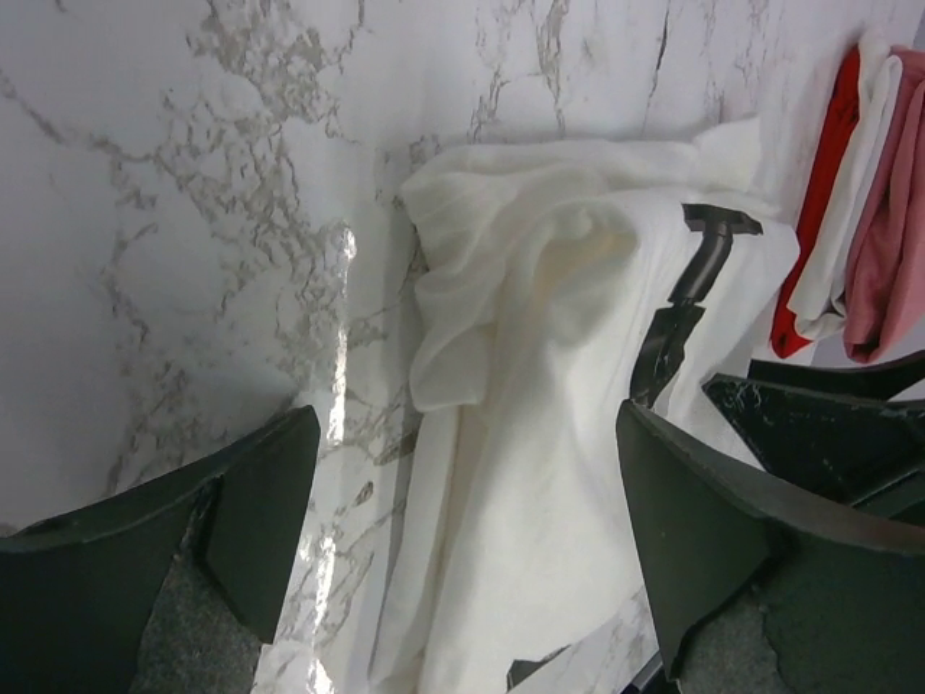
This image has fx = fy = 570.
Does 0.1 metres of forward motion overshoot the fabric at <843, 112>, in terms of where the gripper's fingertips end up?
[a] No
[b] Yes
a
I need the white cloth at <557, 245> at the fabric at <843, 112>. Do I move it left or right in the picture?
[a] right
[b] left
a
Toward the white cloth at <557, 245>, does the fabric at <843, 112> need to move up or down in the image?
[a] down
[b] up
a
